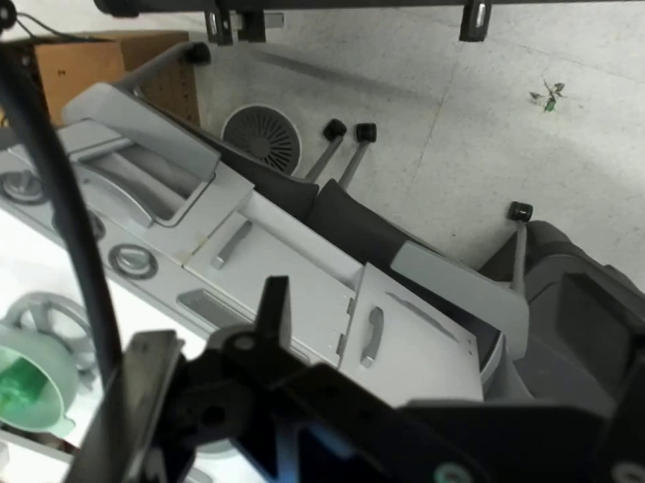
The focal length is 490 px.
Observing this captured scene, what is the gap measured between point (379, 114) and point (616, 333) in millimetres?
1231

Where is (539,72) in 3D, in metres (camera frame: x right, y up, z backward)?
(0.522, 0.408, -1.170)

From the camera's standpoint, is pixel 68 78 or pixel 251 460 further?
pixel 68 78

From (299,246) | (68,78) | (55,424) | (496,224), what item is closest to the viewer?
(55,424)

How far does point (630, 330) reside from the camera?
123 millimetres

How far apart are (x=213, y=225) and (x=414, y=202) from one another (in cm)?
79.5

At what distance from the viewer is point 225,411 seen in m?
0.116

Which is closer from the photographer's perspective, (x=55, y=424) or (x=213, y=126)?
(x=55, y=424)

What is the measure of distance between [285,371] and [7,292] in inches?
24.24

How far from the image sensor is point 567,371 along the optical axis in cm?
119.0

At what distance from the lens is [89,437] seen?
86mm

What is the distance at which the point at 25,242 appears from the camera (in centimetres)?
55.5

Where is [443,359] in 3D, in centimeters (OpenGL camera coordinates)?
(19.8, -19.4, -80.3)

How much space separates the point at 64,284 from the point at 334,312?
36.0 cm

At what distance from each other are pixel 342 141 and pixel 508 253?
532 mm

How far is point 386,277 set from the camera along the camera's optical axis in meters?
0.901

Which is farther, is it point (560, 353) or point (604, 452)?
point (560, 353)

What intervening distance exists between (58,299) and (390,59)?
38.03 inches

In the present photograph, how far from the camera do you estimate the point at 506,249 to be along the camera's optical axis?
4.288 feet

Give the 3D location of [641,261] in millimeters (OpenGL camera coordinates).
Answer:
(875, -54, -1325)

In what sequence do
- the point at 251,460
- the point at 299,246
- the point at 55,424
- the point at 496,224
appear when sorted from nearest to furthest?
the point at 251,460
the point at 55,424
the point at 299,246
the point at 496,224

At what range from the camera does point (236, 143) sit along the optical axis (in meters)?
1.423

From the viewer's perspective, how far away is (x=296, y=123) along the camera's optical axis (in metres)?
1.371
